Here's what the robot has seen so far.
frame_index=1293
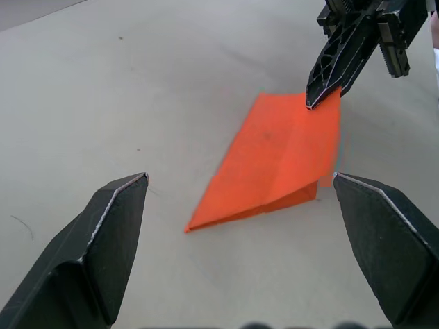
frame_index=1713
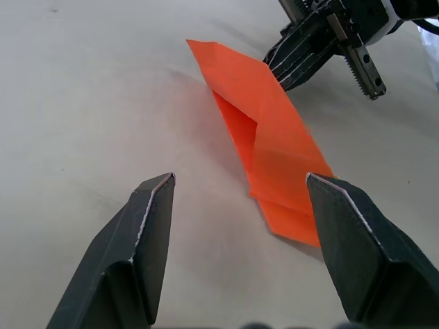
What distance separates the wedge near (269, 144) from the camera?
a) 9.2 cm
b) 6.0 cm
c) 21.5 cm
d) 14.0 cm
d) 14.0 cm
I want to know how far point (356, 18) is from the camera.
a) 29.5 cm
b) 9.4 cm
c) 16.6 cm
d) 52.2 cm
c) 16.6 cm
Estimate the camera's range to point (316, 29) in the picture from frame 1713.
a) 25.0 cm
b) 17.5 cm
b) 17.5 cm
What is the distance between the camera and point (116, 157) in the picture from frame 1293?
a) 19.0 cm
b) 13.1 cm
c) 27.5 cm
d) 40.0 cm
a) 19.0 cm
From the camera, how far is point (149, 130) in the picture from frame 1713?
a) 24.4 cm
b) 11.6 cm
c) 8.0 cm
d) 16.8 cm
d) 16.8 cm
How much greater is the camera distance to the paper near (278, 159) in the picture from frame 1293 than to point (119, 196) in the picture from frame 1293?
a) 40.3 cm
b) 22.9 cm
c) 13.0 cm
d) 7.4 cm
c) 13.0 cm
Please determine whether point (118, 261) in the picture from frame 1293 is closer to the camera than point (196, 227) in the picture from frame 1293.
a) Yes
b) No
a) Yes
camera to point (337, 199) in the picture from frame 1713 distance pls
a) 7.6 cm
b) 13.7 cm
a) 7.6 cm
